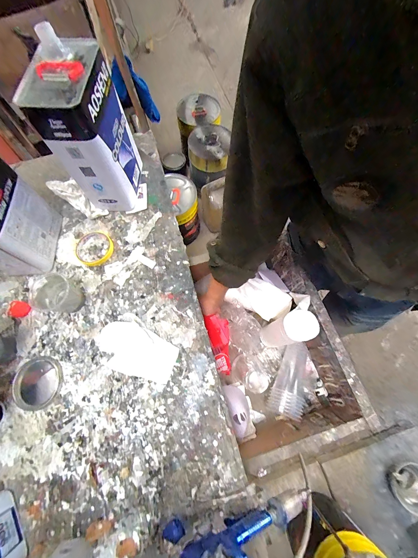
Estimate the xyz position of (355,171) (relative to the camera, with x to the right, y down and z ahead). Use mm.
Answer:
(146, -107, 232)

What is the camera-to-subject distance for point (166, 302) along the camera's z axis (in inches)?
19.82

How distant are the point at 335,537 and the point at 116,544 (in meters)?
0.835

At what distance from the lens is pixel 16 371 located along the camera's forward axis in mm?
466

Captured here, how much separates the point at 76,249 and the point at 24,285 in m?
0.139

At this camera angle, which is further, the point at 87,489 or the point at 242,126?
the point at 87,489

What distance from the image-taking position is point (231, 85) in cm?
193.9

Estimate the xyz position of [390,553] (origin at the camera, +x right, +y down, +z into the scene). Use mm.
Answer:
(749, 1135, 959)

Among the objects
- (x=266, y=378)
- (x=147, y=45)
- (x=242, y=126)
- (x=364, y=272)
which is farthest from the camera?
(x=147, y=45)

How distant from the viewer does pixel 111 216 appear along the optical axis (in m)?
0.586

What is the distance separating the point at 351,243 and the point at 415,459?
1.446 metres

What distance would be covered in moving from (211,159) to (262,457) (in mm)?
1289

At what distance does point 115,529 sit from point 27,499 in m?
0.165

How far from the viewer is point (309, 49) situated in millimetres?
183

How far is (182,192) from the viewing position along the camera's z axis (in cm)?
117.4

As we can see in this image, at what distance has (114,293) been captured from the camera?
512mm

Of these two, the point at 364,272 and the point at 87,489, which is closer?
the point at 364,272

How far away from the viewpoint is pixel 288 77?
19.7cm

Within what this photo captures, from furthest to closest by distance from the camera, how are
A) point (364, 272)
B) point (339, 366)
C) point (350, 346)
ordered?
point (350, 346)
point (339, 366)
point (364, 272)

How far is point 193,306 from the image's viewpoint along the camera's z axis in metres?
0.507

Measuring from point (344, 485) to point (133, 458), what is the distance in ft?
3.814

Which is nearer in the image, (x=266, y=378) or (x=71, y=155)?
(x=71, y=155)

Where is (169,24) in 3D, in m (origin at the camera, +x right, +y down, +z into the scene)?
(-0.309, -1.965, 1.793)
